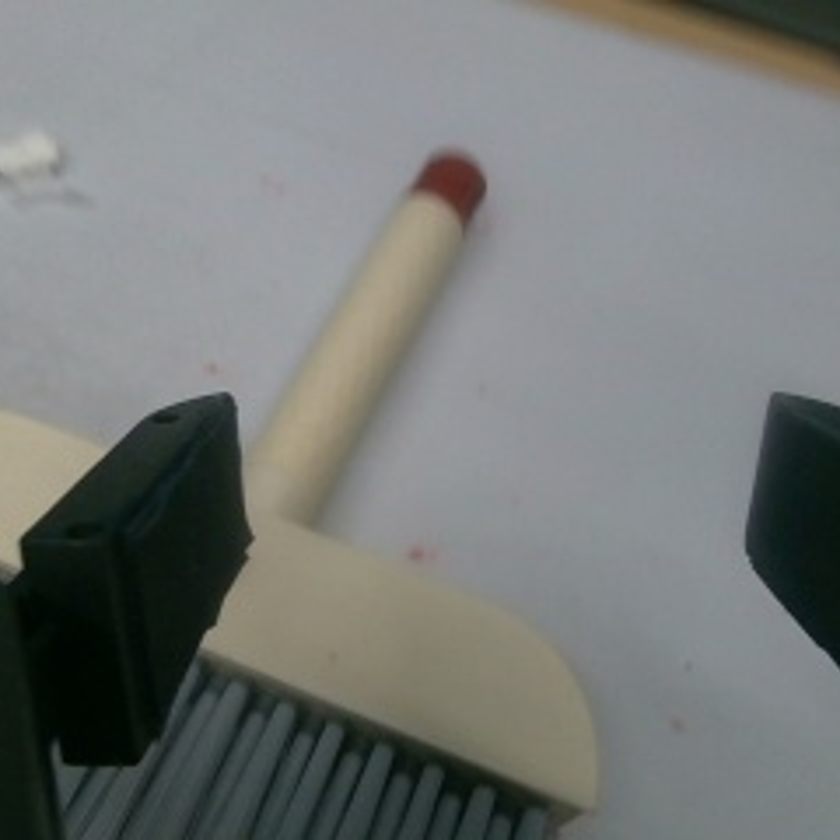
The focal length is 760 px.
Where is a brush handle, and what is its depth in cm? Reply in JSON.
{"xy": [306, 442], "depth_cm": 18.3}
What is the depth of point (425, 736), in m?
0.14
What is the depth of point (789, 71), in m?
0.39
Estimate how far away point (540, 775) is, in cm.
13.5
